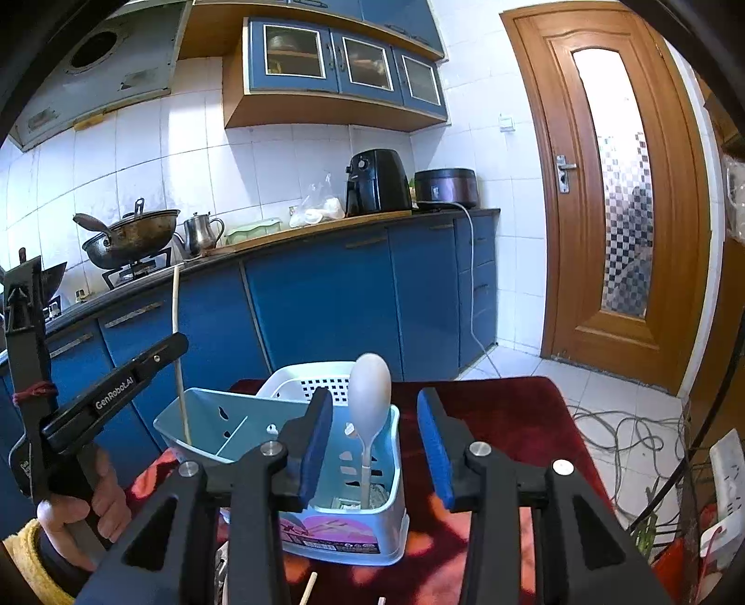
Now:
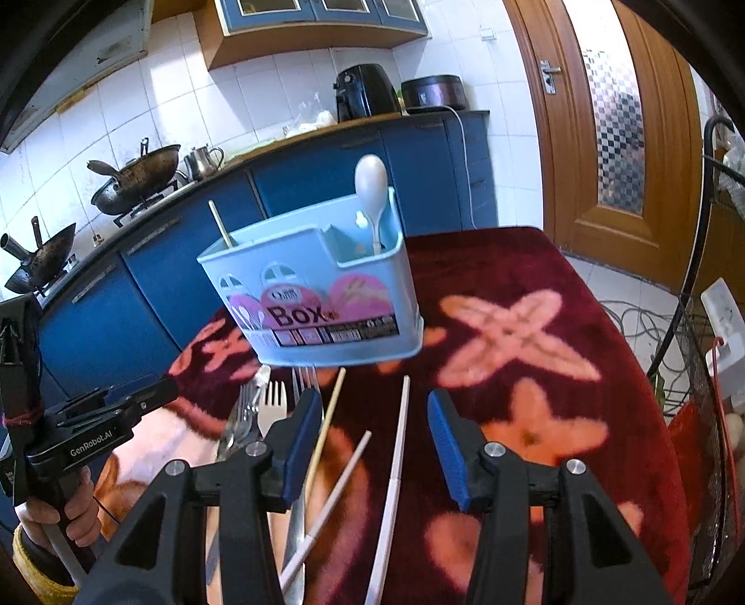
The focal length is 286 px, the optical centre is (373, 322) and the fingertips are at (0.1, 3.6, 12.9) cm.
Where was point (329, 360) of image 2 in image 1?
[300, 552]
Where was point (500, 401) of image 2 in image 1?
out of view
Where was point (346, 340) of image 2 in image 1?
[319, 547]
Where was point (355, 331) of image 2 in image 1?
[331, 545]
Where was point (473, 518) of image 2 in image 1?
out of view
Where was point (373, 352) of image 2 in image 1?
[349, 557]
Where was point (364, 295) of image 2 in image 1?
[344, 530]
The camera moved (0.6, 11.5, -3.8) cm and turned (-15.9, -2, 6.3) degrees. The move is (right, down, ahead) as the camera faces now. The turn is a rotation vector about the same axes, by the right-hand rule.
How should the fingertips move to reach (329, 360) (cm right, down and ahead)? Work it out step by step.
In image 1: (300, 552)
Lens distortion: too large to triangulate
Estimated depth ≈ 27.8 cm
Right of the camera = (x - centre x) * depth / focal length = (329 - 373) * 27.8 / 286 = -4.3 cm
Down from the camera = (y - centre y) * depth / focal length = (360 - 322) * 27.8 / 286 = 3.7 cm
From the fingertips = (right, down, depth) - fingertips = (-4.3, 3.7, 27.8) - (0.1, 3.6, 12.9) = (-4.4, 0.1, 14.9) cm
Is that point where the fingertips would close? no
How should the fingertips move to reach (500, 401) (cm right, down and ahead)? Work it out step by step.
In image 1: out of view, so can't triangulate
Estimated depth ≈ 19.0 cm
Right of the camera ≈ 9.3 cm
Down from the camera ≈ 5.8 cm
From the fingertips = (right, down, depth) - fingertips = (9.3, 5.8, 19.0) - (0.1, 3.6, 12.9) = (9.2, 2.2, 6.1) cm
Is that point where the fingertips would close? no
